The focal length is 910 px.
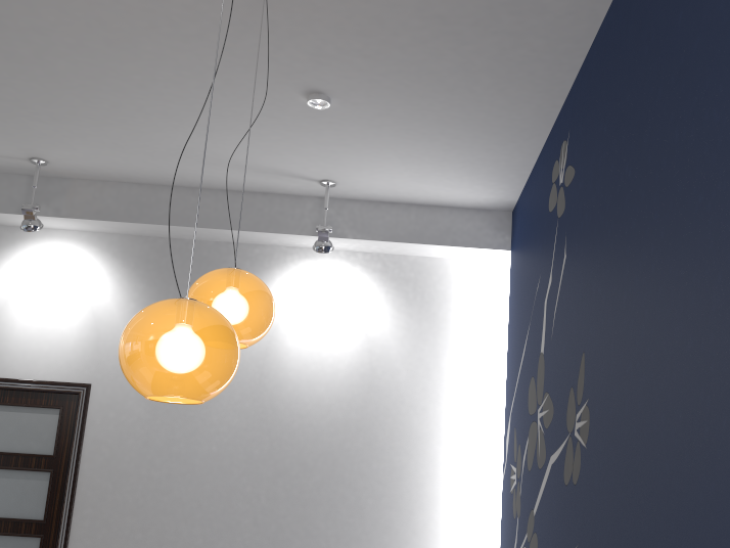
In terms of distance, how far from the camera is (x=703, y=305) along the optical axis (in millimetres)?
2547

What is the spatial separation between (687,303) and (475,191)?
3.71 m

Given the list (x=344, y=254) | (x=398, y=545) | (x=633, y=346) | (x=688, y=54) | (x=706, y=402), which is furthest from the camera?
(x=344, y=254)

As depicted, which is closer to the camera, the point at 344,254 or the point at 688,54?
the point at 688,54

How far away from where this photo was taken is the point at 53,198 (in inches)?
263

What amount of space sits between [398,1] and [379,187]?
235cm

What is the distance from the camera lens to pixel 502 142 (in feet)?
18.1

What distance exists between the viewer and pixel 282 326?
6746 millimetres

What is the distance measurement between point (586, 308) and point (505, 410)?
237cm

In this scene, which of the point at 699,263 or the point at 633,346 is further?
the point at 633,346

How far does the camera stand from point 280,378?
664cm

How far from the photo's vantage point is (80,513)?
21.0 ft

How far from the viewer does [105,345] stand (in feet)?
22.0

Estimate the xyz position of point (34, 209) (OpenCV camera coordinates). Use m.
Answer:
(-2.24, -0.44, 6.31)

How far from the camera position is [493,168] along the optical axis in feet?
19.4

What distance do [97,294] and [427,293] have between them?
2.44m

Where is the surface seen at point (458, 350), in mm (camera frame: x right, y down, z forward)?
(696, 567, 6698)

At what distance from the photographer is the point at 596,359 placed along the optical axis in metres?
3.76

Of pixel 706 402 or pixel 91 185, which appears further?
pixel 91 185

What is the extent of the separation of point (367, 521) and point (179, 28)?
3595 mm

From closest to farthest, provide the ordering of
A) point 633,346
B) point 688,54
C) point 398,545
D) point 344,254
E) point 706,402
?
point 706,402
point 688,54
point 633,346
point 398,545
point 344,254

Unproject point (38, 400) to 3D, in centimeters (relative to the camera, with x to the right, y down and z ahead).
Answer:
(-234, 91, 662)

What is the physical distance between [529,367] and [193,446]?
2.56 metres
